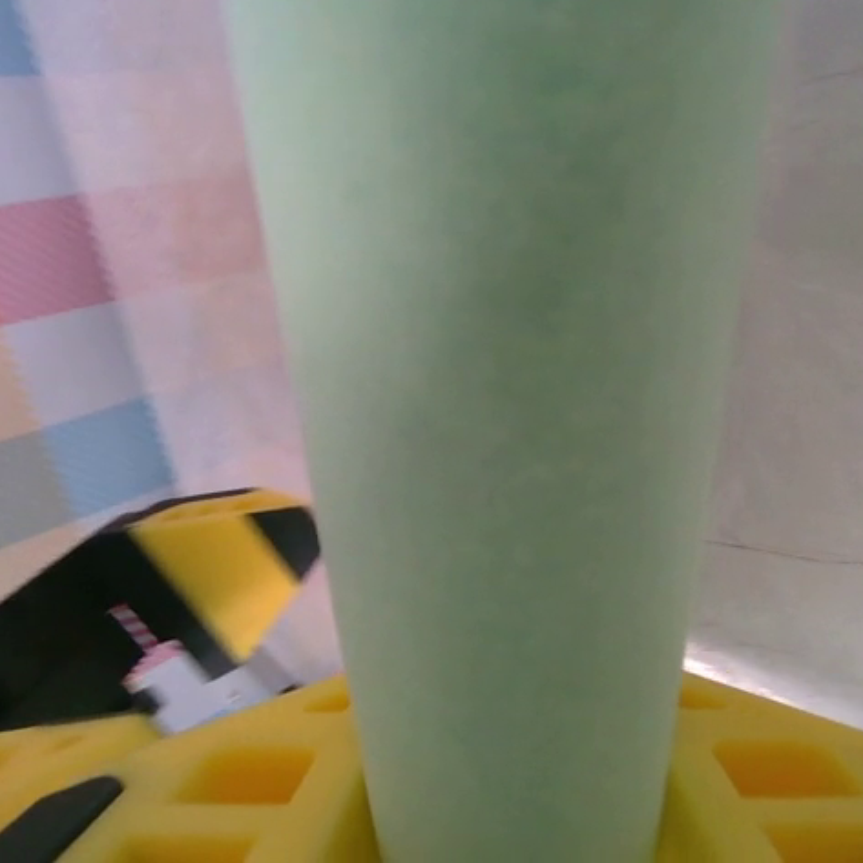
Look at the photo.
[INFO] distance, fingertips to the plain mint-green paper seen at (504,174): 7 cm.
